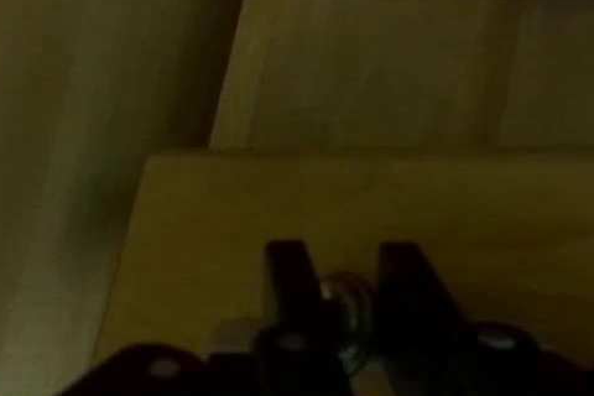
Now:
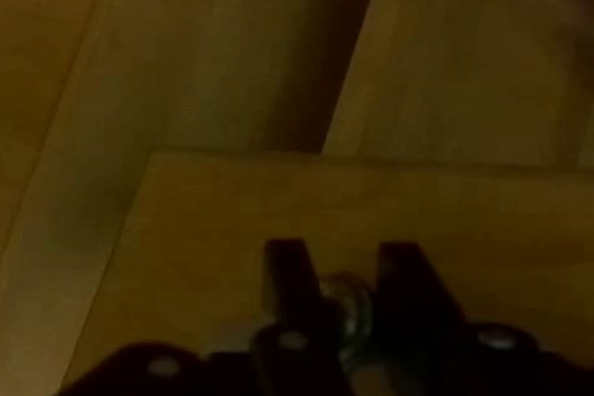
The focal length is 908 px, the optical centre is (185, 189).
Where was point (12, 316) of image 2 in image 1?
out of view
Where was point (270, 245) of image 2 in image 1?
on the gripper
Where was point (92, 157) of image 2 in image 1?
out of view
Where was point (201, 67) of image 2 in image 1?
[95, 6]
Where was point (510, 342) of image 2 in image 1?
on the gripper
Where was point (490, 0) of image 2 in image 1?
out of view
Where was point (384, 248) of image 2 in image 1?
on the gripper
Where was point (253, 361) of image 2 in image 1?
on the gripper
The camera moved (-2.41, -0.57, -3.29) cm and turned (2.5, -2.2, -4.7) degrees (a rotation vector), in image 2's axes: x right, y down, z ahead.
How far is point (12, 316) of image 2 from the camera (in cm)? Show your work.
In image 1: out of view, so can't triangulate
Depth ≈ 36.6 cm
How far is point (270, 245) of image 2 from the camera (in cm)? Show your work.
In image 1: it moves with the camera, so can't triangulate
Depth ≈ 16.6 cm
